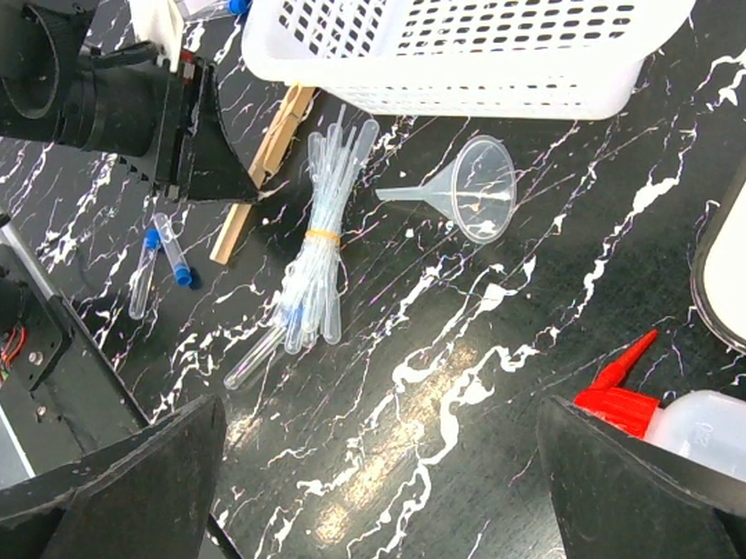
To move the funnel at (473,192) onto the spot of the wooden stick at (279,134) by the shortest path, which way does it go in the image, right or left? -> Left.
If a caption for this image read 'the funnel at (473,192) is on the right, the wooden stick at (279,134) is on the left', would the caption contain an error? -> No.
